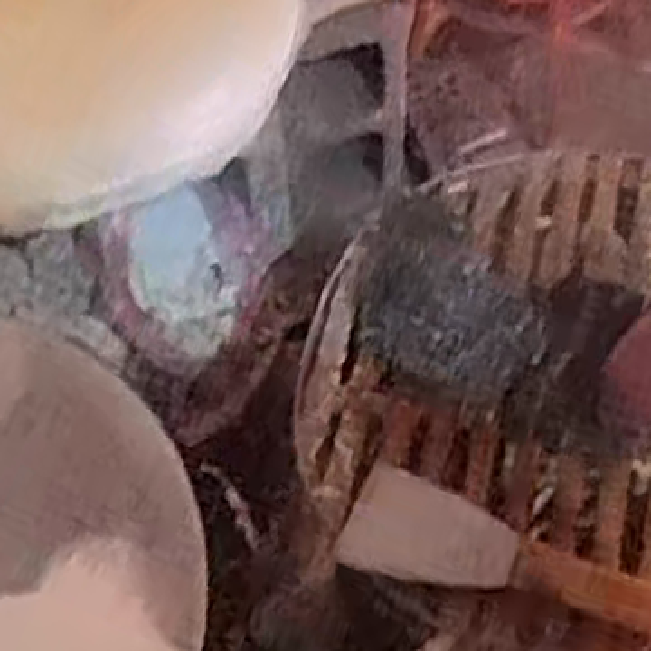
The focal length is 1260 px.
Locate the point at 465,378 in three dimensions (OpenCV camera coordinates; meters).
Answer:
(0.095, 0.036, 0.851)

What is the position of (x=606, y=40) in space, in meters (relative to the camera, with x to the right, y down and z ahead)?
(0.410, -0.415, 1.806)

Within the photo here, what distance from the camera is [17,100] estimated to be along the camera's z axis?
0.900 meters

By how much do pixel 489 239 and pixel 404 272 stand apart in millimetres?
96

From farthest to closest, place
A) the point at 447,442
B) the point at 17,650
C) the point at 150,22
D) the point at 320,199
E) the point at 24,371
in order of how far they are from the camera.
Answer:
the point at 320,199, the point at 150,22, the point at 447,442, the point at 24,371, the point at 17,650

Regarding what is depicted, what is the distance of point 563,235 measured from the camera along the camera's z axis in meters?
0.941

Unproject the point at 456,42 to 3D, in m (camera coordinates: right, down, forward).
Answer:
(0.200, -0.431, 1.896)

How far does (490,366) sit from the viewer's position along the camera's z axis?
852 millimetres

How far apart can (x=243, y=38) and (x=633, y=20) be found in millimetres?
1003

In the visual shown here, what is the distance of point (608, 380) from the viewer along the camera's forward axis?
2.607 ft

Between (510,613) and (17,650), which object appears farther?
(510,613)

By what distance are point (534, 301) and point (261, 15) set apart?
302 mm

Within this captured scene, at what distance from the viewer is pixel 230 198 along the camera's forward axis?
106.2cm

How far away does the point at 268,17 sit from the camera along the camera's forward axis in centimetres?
94.5

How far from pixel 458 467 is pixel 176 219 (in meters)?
0.356

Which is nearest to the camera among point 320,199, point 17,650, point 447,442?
point 17,650

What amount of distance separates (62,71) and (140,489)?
35.1 cm

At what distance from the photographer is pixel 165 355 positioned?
1.033 metres

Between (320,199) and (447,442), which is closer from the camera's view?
(447,442)

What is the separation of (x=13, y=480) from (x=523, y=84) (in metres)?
1.336

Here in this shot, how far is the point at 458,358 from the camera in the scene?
0.854m

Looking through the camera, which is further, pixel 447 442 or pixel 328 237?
pixel 328 237

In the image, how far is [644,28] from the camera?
5.896ft
